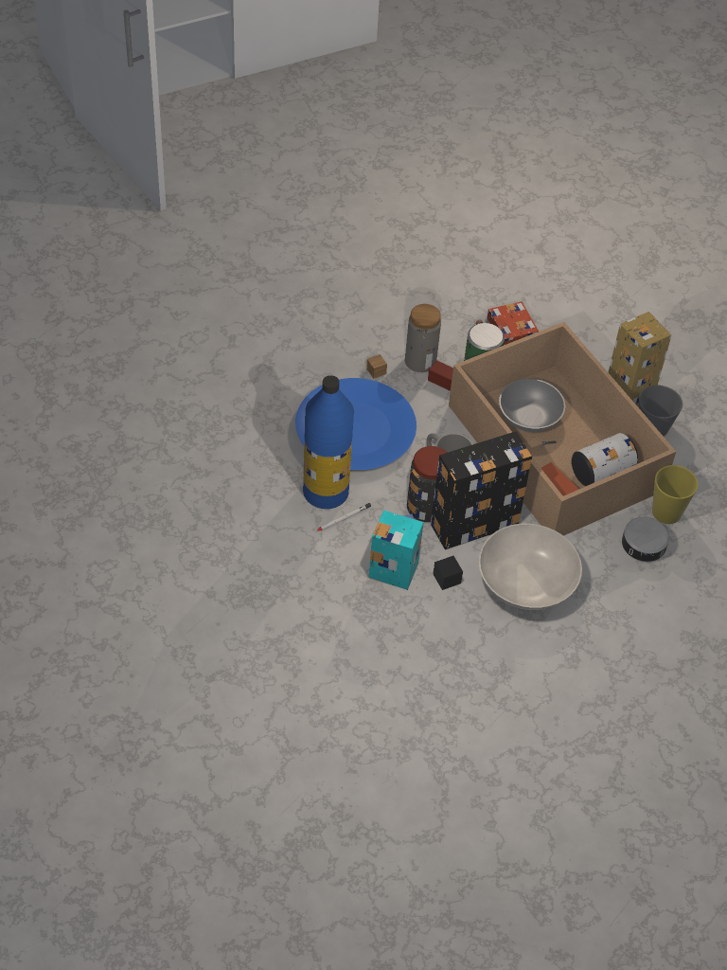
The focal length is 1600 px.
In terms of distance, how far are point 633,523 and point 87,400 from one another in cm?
109.8

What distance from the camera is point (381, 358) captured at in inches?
127.95

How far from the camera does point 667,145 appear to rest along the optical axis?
3.759 metres

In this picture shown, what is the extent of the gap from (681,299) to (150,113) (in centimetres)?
119.1

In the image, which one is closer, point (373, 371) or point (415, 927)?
point (415, 927)

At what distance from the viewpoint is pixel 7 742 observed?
2.701 metres

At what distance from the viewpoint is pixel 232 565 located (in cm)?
295.0

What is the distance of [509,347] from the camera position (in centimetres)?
316.3

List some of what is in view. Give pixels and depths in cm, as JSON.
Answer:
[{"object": "cube", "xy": [377, 367], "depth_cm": 323.5}, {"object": "bowl", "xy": [530, 566], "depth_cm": 297.4}]

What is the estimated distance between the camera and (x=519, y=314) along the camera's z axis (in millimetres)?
3350

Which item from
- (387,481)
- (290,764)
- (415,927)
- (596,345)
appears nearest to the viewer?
(415,927)

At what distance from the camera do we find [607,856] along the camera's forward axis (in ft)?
8.598

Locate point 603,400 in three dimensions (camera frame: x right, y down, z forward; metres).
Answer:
(0.475, -0.168, 3.169)

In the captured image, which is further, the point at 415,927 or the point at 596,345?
the point at 596,345

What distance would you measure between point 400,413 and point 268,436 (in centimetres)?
26.8

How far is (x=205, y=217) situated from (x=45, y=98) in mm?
560

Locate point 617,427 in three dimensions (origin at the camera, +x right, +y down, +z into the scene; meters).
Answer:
(0.501, -0.113, 3.159)

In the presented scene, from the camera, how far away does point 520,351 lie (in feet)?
10.478
